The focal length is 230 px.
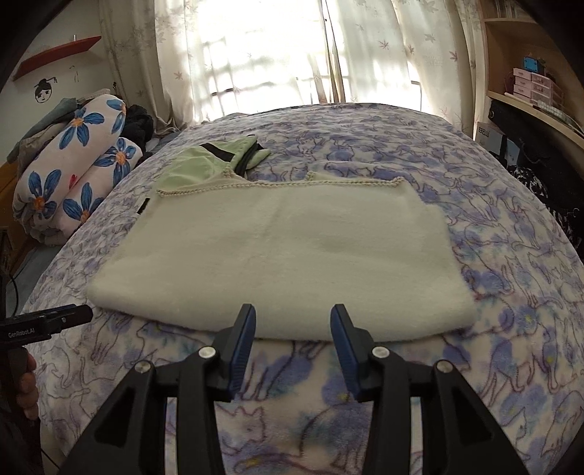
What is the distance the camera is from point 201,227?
0.338 meters

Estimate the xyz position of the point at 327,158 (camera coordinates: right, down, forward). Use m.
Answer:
(0.089, -0.239, 0.535)

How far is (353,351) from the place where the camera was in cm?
7.7

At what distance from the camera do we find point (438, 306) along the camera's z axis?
0.657 ft

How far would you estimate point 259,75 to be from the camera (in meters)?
1.000

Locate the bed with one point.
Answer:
[511,292]

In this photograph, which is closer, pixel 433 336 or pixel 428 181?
pixel 433 336

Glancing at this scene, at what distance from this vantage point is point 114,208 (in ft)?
1.832

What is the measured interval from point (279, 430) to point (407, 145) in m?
0.693

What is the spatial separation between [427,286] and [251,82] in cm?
139.3

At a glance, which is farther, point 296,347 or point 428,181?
point 428,181

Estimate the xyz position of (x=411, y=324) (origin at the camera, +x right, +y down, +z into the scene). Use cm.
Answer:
(12.1, 7.4, 19.7)

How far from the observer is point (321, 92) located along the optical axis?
1.040 metres

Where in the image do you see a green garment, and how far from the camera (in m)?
[197,164], 0.525 m

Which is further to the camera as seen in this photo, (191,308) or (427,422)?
(191,308)

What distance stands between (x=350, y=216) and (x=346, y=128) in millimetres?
544

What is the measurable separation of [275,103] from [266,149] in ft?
2.746

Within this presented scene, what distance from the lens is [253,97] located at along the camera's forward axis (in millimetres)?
1117

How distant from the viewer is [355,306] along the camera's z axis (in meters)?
0.217

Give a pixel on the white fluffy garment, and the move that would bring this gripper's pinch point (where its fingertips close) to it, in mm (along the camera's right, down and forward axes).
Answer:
[277,256], offset (-19, -31, 135)
